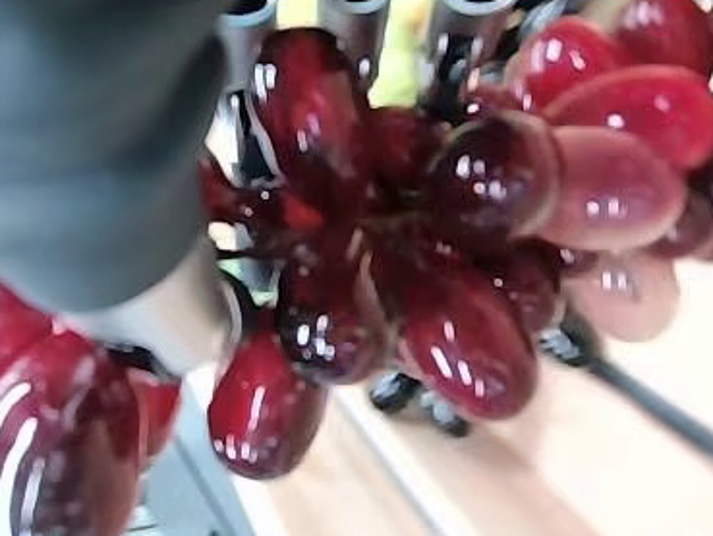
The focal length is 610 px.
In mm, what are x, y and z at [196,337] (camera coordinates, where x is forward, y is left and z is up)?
(83, 22, -10)

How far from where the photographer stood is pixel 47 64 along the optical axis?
4.4cm

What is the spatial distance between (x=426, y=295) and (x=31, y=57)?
71mm

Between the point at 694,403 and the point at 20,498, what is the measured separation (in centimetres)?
21.0

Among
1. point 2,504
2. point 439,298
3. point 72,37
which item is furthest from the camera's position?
point 439,298

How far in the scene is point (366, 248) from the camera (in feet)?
0.329

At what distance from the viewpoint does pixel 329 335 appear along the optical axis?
0.087m

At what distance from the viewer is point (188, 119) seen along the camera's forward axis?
5.9cm

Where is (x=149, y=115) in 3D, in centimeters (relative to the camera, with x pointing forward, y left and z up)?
(5.4, 1.9, 1.4)

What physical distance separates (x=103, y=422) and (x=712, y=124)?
109mm

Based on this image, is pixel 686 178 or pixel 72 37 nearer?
pixel 72 37

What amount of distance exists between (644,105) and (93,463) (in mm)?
106

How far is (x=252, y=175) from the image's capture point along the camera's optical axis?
0.367 feet

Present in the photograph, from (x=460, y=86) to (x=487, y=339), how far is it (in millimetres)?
54

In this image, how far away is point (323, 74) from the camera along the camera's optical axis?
10.0cm

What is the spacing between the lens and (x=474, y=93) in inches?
5.24

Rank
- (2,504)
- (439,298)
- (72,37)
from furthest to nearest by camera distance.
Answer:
(439,298) → (2,504) → (72,37)

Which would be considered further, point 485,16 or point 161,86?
point 485,16

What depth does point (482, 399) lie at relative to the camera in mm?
102

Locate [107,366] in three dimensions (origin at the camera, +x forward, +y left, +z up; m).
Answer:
(0.078, 0.034, -0.013)

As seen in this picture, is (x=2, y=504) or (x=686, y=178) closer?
(x=2, y=504)

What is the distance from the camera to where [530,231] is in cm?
10.2

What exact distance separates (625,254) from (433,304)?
0.047 meters
